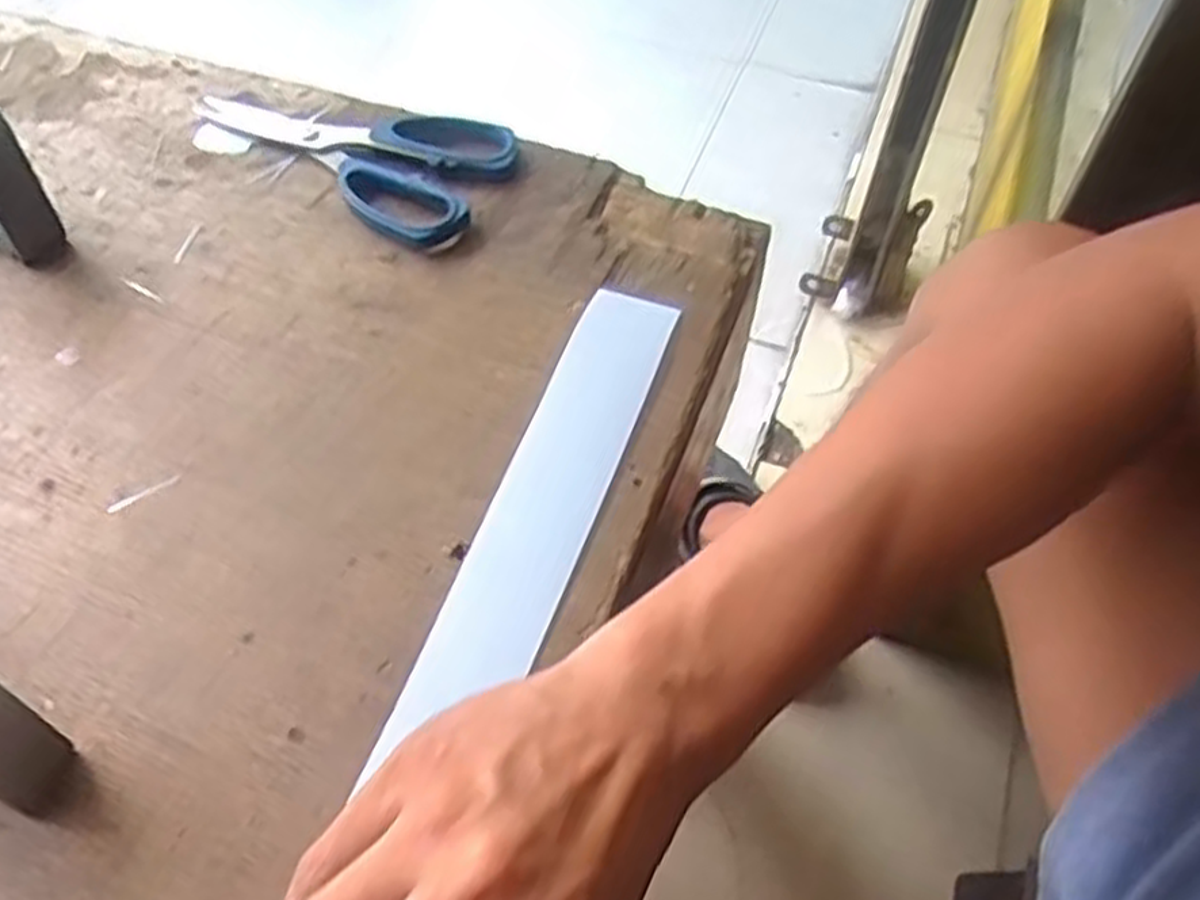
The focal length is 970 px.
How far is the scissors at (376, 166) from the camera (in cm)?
51.2
